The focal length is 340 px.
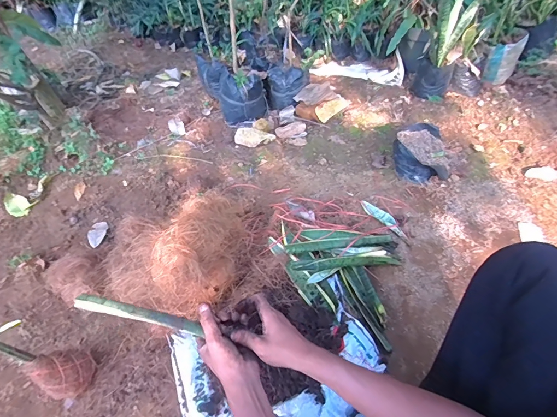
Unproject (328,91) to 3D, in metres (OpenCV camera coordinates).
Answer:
(0.199, -0.454, 1.293)

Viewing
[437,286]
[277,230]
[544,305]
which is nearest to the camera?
[544,305]

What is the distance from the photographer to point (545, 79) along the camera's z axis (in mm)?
1275

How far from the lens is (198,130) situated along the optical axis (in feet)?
4.59

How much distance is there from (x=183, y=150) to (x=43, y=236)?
1.741ft

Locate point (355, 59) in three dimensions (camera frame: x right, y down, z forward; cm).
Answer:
(37.5, -71.8, 159.2)

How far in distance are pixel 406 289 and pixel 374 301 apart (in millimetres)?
108

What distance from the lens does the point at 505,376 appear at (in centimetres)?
40.8

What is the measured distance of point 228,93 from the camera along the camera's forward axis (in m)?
1.33

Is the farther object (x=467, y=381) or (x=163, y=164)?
(x=163, y=164)

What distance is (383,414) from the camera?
1.394 ft

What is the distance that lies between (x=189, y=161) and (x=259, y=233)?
20.09 inches

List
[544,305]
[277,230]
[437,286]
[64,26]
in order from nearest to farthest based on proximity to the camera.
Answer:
[544,305]
[437,286]
[277,230]
[64,26]

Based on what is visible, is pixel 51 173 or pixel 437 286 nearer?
pixel 437 286

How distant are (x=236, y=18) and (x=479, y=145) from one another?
140.8 cm

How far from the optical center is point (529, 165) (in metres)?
1.03

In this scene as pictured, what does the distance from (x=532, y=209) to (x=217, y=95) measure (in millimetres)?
1195

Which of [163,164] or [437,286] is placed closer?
[437,286]

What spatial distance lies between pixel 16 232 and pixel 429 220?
1290 millimetres

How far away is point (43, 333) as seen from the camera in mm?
870

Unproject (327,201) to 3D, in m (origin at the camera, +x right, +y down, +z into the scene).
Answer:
(0.152, -0.023, 1.015)

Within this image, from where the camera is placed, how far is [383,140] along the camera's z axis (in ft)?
4.01

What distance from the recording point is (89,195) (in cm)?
121.9
